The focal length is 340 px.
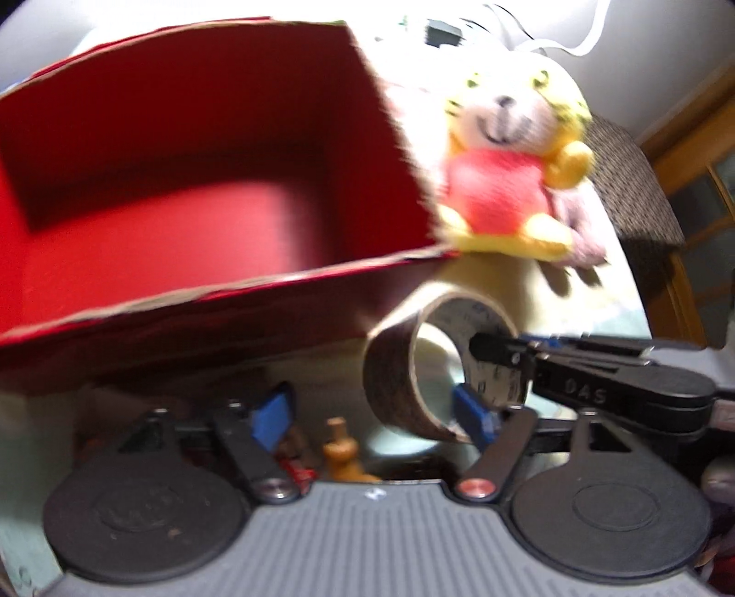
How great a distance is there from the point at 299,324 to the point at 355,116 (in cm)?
13.3

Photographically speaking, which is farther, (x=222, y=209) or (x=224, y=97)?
(x=222, y=209)

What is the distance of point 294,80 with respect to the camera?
0.700ft

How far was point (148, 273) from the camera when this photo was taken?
8.40 inches

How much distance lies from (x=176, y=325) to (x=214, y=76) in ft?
0.631

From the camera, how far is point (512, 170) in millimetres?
218

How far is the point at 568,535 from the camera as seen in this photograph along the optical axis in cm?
4.2

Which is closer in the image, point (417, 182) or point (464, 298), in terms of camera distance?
point (417, 182)

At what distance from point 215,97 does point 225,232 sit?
0.359 ft

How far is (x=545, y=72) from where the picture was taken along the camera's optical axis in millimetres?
184

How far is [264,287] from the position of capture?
0.107 metres

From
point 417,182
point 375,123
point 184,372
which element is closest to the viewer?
point 417,182

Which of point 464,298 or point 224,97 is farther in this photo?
point 224,97

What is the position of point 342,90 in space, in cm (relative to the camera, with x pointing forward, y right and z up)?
(20.6, -2.6, 15.1)

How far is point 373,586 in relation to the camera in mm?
37

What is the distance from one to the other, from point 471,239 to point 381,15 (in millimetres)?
490

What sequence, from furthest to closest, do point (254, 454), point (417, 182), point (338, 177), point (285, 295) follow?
point (338, 177)
point (417, 182)
point (285, 295)
point (254, 454)

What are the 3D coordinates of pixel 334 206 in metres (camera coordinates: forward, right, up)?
(0.266, -0.036, 0.079)

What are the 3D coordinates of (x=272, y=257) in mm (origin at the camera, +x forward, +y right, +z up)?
(247, -80, 35)

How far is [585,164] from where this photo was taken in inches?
7.76

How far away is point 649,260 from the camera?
2.449ft

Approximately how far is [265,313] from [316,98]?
201 mm
